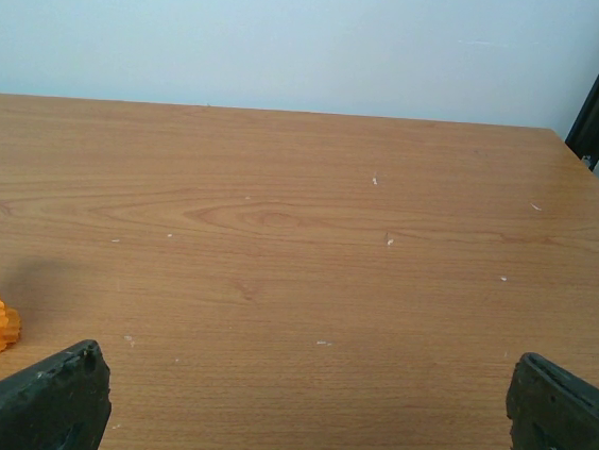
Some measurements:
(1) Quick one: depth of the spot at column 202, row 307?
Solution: ~238 millimetres
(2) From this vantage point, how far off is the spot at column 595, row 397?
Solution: ~68 millimetres
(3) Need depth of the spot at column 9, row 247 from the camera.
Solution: ~268 millimetres
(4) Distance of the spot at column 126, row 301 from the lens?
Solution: ~239 millimetres
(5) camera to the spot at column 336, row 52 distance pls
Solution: ~422 millimetres
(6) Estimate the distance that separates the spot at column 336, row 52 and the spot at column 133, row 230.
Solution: ~271 millimetres
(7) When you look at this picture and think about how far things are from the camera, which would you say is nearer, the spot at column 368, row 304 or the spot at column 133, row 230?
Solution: the spot at column 368, row 304
